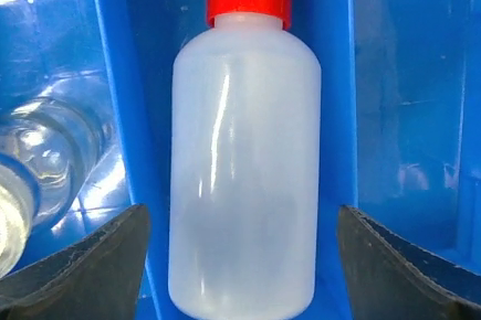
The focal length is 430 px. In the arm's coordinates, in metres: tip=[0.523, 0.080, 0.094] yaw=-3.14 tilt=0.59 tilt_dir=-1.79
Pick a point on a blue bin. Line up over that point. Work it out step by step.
Blue bin: pixel (450, 4)
Where the gripper would land: (236, 199)
Gap right in the picture ≈ 0.111 m
Gap up in the picture ≈ 0.074 m
Picture right, in the arm's axes = (cos(yaw), sin(yaw)) = (cos(-3.14), sin(-3.14)) = (-1.000, -0.002)
Picture up, in the arm's axes = (-sin(yaw), cos(yaw)) = (0.002, -1.000)
Move = gap right × picture right + gap up × picture up = 0.111 × (-1.000, -0.002) + 0.074 × (0.002, -1.000) = (-0.111, -0.074) m
Target = tip + move = (0.523, 0.080) + (-0.111, -0.074) = (0.412, 0.006) m
Length of the move = √((-0.111)² + (-0.074)²) = 0.133 m
Lined up already (within 0.02 m)? 0.133 ≥ 0.02, so no
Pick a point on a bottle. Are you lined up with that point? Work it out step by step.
Bottle: pixel (246, 76)
Where the gripper would land: (236, 199)
Gap right in the picture ≈ 0.004 m
Gap up in the picture ≈ 0.046 m
Picture right, in the arm's axes = (cos(yaw), sin(yaw)) = (cos(-3.14), sin(-3.14)) = (-1.000, -0.002)
Picture up, in the arm's axes = (-sin(yaw), cos(yaw)) = (0.002, -1.000)
Move = gap right × picture right + gap up × picture up = 0.004 × (-1.000, -0.002) + 0.046 × (0.002, -1.000) = (-0.004, -0.046) m
Target = tip + move = (0.523, 0.080) + (-0.004, -0.046) = (0.519, 0.034) m
Length of the move = √((-0.004)² + (-0.046)²) = 0.046 m
Lined up (within 0.02 m)? 0.046 ≥ 0.02, so no
